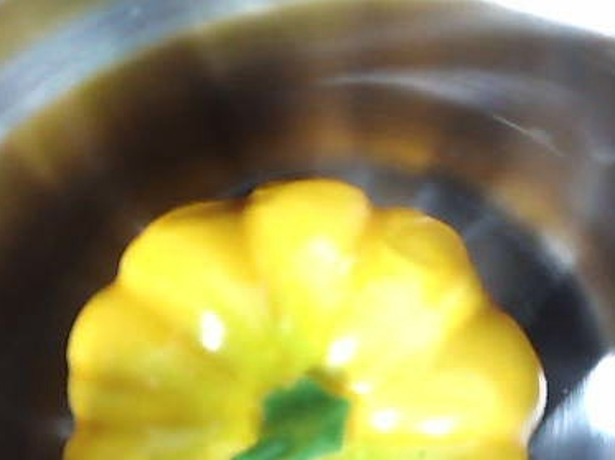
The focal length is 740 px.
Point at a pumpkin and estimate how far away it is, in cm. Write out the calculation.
Pixel: (302, 422)
Opposite edges: (74, 416), (527, 439)
Apparent size = √((527 − 74)² + (439 − 416)²) = 454 px
Actual size ≈ 6.6 cm
Distance = focal length × actual size ÷ apparent size = 740 × 6.6 ÷ 454 = 10.8 cm
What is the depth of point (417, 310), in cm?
10.5
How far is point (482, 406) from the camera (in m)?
0.105
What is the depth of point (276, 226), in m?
0.106
